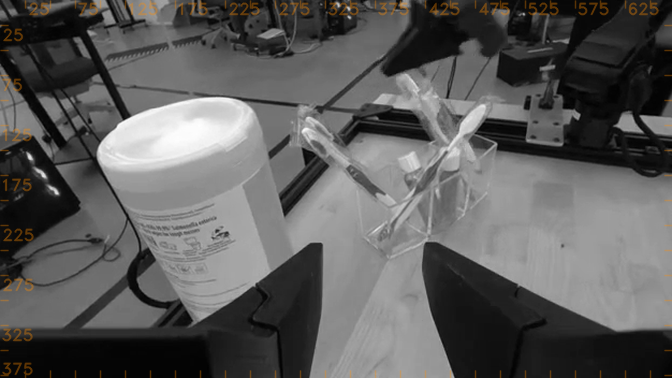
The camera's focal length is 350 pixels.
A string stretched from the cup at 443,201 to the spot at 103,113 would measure 333.0cm.
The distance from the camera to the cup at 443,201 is 41.0cm.
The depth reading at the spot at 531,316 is 6.1cm.
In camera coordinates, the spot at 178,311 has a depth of 35.0cm.
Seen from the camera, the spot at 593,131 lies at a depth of 48.4cm.
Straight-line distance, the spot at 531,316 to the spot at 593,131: 54.6cm.
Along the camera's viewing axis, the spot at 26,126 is 258.1cm out.
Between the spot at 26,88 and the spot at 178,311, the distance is 272.7cm.
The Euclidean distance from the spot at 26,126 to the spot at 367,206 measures 319.2cm.
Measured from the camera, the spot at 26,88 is 222.6cm away.
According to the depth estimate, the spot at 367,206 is 47.3cm from the camera.
